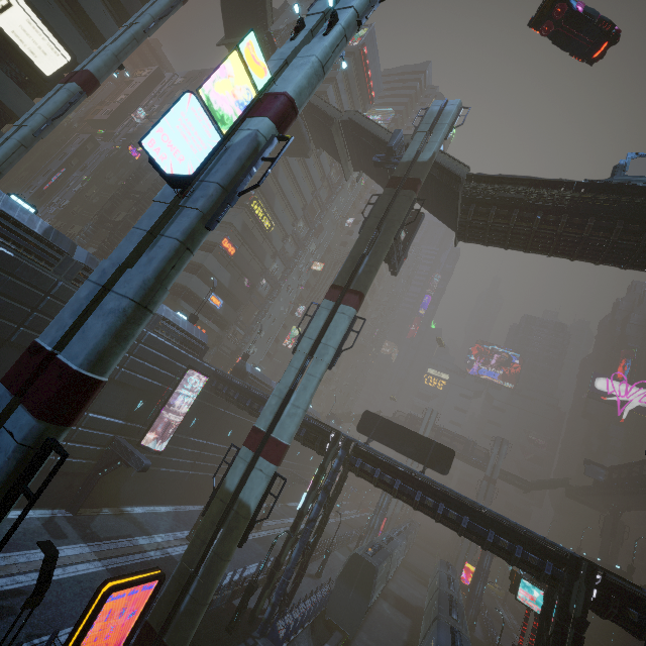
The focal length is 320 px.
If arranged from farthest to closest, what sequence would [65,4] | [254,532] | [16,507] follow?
[254,532] → [65,4] → [16,507]

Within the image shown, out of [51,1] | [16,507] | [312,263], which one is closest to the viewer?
[16,507]

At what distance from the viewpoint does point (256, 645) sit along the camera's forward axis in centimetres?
1777

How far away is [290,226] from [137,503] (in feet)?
119

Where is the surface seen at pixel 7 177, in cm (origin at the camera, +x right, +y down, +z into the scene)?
(-4810, -2224, 4925)

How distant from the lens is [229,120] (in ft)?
28.5

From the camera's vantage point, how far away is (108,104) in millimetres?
46656

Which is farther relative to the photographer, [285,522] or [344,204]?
[344,204]

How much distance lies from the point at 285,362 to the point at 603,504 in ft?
197

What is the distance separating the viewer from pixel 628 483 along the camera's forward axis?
138ft

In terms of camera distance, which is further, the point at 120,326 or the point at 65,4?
the point at 65,4

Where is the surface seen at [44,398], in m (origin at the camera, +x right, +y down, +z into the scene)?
(-5.61, 1.52, 6.51)

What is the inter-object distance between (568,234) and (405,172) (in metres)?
10.6

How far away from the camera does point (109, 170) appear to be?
4103cm

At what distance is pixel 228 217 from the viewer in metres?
37.8

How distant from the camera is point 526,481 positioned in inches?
2421

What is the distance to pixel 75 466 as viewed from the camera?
20203 mm

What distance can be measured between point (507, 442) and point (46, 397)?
74.9 m

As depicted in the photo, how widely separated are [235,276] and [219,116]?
33.1 meters

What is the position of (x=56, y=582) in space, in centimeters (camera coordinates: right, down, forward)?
(-1239, 1206, 1498)

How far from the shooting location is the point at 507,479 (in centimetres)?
6281

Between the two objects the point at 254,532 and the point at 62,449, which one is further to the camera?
the point at 254,532

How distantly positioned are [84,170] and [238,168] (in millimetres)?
47184
